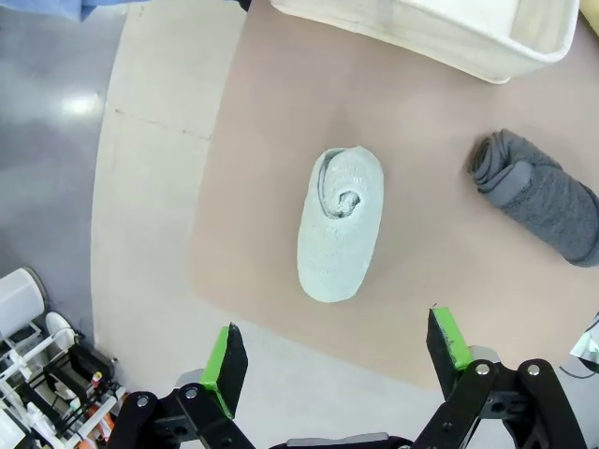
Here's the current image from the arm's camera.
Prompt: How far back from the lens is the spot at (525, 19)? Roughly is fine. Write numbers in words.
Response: twenty-four centimetres

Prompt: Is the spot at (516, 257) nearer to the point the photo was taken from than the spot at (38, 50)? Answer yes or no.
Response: yes

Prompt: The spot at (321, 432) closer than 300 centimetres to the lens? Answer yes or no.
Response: yes

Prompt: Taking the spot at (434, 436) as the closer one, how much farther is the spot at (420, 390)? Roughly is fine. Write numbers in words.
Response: one hundred thirty-seven centimetres

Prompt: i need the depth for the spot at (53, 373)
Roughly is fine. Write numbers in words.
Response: one hundred sixty-nine centimetres

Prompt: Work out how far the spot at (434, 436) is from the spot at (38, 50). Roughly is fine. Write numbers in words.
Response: two hundred forty-four centimetres

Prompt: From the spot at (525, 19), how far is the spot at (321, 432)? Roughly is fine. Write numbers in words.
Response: two hundred two centimetres

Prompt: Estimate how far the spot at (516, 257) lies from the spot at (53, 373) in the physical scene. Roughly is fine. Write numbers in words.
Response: two hundred fifty centimetres

